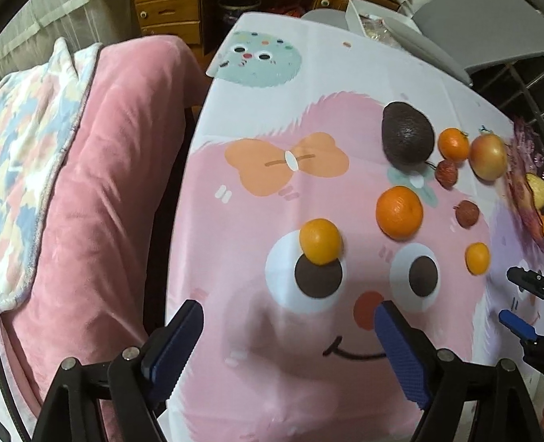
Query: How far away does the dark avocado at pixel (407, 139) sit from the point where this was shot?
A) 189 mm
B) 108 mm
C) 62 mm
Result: A
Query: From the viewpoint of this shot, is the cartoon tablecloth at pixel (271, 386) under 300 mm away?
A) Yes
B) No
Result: A
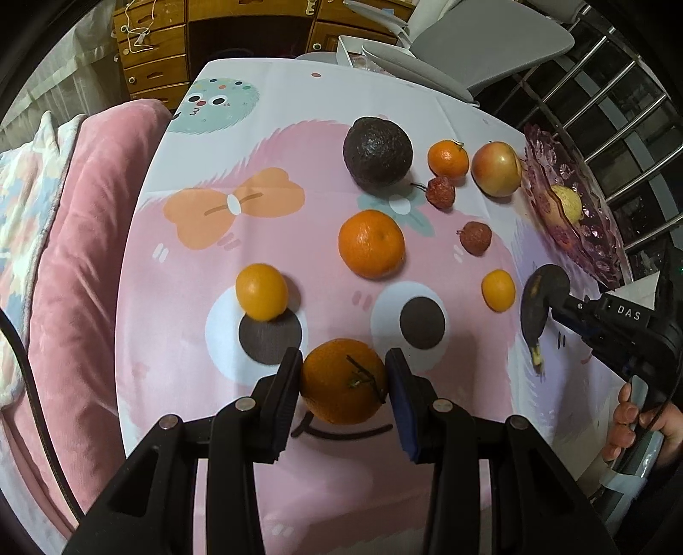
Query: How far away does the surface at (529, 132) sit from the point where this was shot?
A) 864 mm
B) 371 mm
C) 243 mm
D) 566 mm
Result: C
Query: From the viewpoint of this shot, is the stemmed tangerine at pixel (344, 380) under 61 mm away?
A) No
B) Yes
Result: A
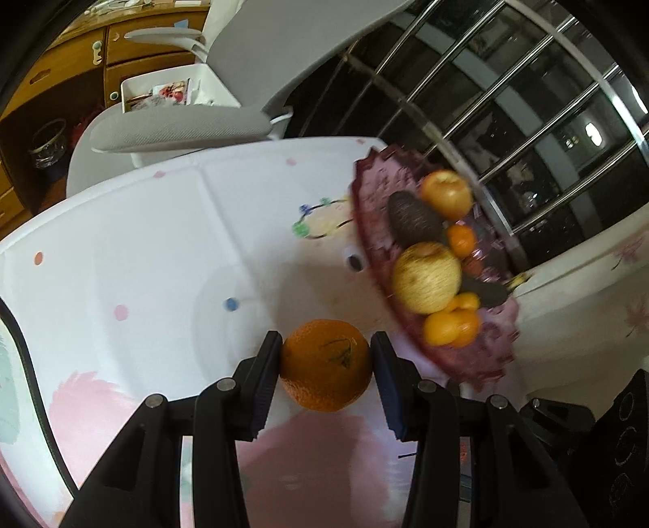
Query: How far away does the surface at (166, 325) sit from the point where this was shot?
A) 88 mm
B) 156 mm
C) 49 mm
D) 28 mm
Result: B
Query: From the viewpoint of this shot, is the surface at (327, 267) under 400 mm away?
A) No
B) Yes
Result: B
